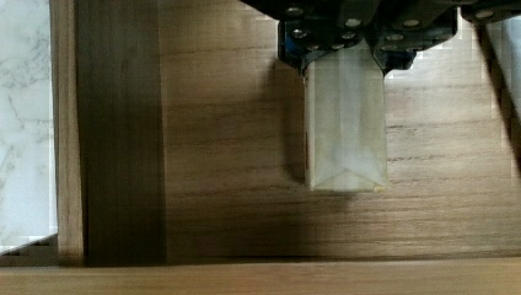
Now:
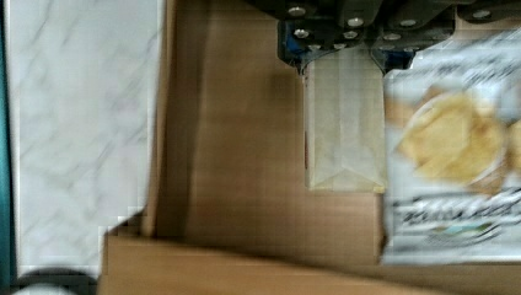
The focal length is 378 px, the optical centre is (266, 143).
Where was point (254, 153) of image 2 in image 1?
[270, 104]
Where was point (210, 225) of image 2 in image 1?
[210, 255]
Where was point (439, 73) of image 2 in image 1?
out of view
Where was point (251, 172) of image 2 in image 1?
[269, 141]
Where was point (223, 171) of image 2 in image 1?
[218, 149]
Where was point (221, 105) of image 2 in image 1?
[198, 30]
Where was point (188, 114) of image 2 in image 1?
[138, 36]
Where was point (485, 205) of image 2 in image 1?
out of view
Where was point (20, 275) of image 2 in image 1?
out of view
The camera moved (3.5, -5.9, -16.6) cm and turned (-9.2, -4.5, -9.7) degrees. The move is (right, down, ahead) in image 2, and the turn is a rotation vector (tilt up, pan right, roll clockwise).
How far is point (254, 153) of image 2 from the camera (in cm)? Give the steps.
Match in image 1: (270, 104)
Lens distortion: small
Corrected for the turn = (270, 104) rotated by (9.2, 4.5, 9.7) degrees = (312, 45)
Disparity in y = 45 - 153 = -108 px
Pixels from centre = 45 - 143 = -98 px
Depth = (focal length · move down - pixels from centre · move ahead) / disparity = (378 · (-5.9) - (-98) · (-16.6)) / (-108) = (-2230.2 - 1626.8) / (-108) = -3857 / (-108) = 35.7 cm
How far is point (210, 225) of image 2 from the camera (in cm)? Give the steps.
Match in image 1: (210, 255)
Lens distortion: small
Corrected for the turn = (210, 255) rotated by (9.2, 4.5, 9.7) degrees = (229, 183)
Disparity in y = 183 - 225 = -42 px
Pixels from centre = 183 - 143 = 40 px
Depth = (focal length · move down - pixels from centre · move ahead) / disparity = (378 · (-5.9) - 40 · (-16.6)) / (-42) = (-2230.2 - (-664)) / (-42) = -1566.2 / (-42) = 37.3 cm
